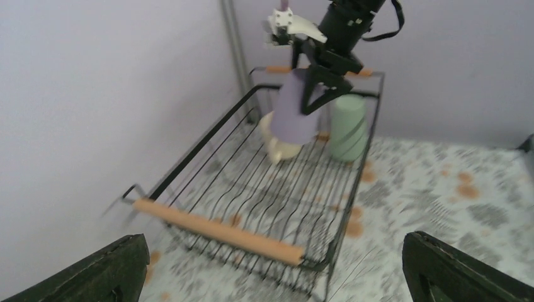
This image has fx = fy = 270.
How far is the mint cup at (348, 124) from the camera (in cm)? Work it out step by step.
Actual size ≈ 15.4 cm
Opposite edges: (345, 161), (351, 94)
Size in the image = sqrt((351 - 345)^2 + (161 - 94)^2) = 67 px
Depth = focal length * actual size / size in the image = 270 * 15.4 / 67 = 62.1 cm
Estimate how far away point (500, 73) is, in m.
0.579
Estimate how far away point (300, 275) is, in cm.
47.0
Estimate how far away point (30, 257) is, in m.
0.368
